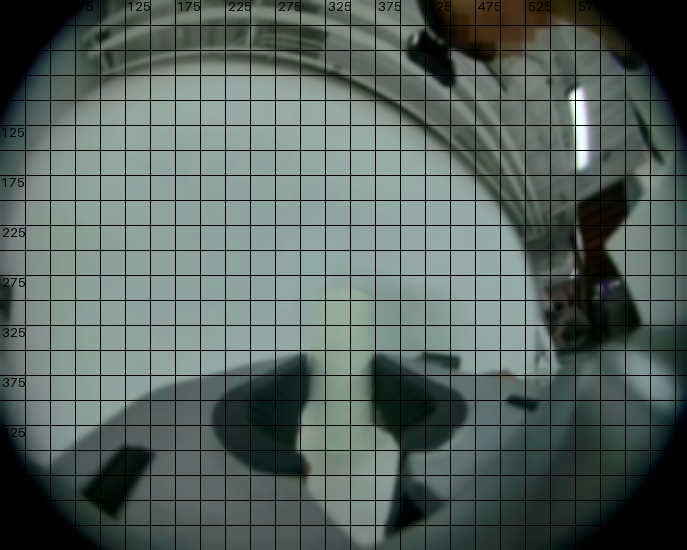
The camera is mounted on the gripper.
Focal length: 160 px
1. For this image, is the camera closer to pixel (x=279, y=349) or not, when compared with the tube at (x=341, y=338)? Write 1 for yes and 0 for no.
0
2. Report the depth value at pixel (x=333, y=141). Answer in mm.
about 401 mm
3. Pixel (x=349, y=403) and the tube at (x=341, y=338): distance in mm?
about 47 mm
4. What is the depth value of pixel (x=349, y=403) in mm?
about 94 mm
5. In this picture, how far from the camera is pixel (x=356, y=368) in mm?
about 101 mm
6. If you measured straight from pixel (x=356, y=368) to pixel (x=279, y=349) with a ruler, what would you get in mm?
about 158 mm
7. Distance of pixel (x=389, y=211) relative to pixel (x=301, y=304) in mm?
about 321 mm
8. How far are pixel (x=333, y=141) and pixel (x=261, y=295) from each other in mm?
about 475 mm
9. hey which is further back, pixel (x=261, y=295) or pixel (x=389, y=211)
pixel (x=389, y=211)
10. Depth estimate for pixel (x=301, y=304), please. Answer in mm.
about 245 mm
